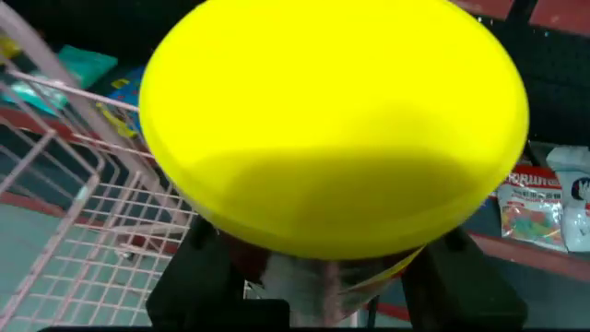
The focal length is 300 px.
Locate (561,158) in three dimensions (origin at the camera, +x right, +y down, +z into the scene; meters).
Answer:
(0.567, -0.027, 0.633)

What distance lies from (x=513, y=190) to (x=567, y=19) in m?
0.420

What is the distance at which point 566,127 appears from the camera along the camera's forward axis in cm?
69.8

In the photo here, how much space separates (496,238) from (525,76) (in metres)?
0.340

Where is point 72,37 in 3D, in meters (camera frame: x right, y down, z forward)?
(-0.553, -0.330, 0.735)

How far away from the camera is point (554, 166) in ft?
2.048

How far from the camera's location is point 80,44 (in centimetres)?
74.7

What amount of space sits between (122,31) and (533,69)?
90.3cm

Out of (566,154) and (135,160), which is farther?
(566,154)

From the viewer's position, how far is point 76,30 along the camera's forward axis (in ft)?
2.357

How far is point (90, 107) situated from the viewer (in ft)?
1.220

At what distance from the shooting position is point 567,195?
1.954 ft

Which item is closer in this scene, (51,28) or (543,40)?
(543,40)

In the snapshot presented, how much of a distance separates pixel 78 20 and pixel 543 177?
1.080 metres

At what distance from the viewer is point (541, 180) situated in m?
0.600

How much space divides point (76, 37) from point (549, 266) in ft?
3.814

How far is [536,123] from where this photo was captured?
69.5cm

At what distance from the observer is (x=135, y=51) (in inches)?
28.97

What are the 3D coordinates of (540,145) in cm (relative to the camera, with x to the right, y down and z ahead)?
(56.2, -5.8, 68.1)

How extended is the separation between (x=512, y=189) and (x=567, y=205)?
4.54 inches
